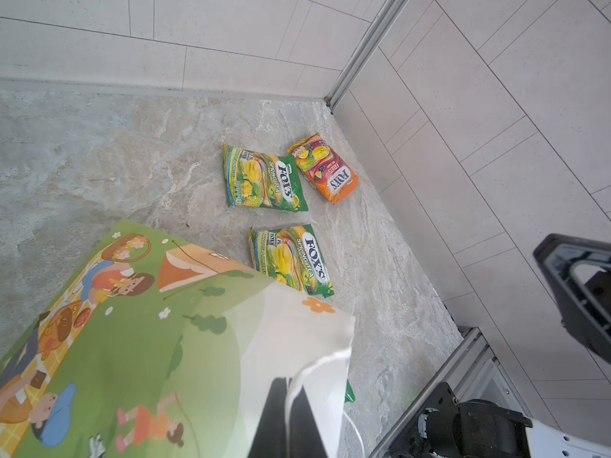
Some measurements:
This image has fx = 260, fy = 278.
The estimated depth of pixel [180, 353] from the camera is 159 millimetres.
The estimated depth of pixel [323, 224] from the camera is 556 millimetres.
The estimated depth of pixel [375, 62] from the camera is 696 millimetres.
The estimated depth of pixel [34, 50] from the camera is 359 millimetres.
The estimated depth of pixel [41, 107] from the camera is 359 millimetres.
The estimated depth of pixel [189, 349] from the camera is 159 millimetres.
